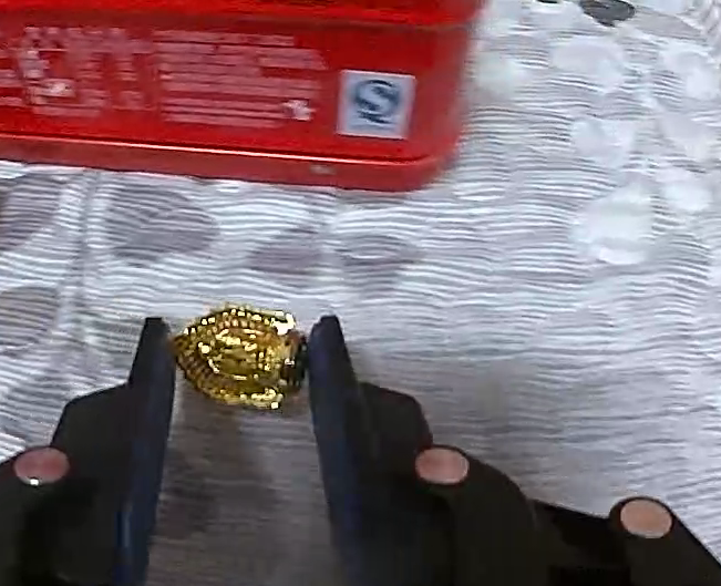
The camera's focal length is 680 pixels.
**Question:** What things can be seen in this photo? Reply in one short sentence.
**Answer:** A shiny gold ornament, a red container with a white label, a patterned grey and white cloth, and black gripper jaws.

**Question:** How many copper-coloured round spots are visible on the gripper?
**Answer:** Three spots

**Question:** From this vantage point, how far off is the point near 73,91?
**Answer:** 142 mm.

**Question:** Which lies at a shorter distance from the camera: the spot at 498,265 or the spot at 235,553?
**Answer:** The spot at 235,553.

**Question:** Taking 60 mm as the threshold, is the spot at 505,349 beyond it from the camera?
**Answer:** Yes.

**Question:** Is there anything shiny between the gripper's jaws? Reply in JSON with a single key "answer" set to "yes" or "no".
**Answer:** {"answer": "yes"}

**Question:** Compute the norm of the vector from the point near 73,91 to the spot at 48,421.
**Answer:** 76 mm.

